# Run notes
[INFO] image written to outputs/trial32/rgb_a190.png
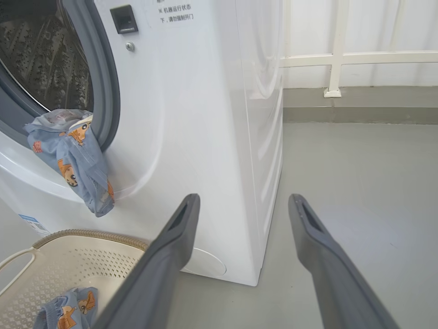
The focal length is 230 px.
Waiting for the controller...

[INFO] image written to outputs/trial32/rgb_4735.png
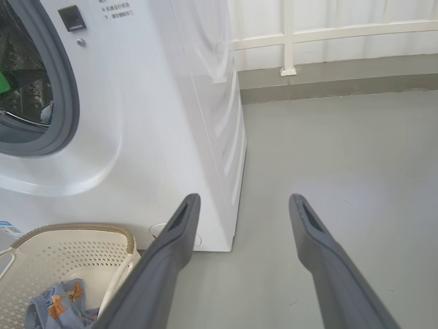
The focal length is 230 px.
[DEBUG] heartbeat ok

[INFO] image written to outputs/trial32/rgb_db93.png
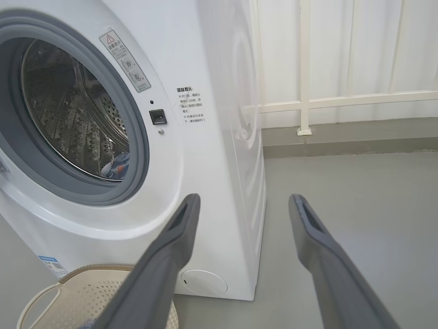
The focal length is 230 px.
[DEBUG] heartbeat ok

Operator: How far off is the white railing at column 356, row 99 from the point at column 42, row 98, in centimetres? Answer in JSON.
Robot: {"answer_cm": 104.9}
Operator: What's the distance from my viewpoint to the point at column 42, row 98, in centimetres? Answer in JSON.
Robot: {"answer_cm": 49.0}
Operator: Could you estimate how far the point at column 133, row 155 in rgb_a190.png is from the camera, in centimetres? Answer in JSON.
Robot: {"answer_cm": 29.9}
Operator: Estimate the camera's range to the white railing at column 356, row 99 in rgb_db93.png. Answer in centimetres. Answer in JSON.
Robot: {"answer_cm": 89.1}
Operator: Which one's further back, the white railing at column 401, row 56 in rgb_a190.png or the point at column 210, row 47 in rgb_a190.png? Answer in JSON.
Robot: {"answer": "white railing at column 401, row 56 in rgb_a190.png"}
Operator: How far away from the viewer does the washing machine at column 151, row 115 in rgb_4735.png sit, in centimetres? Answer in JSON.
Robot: {"answer_cm": 25.7}
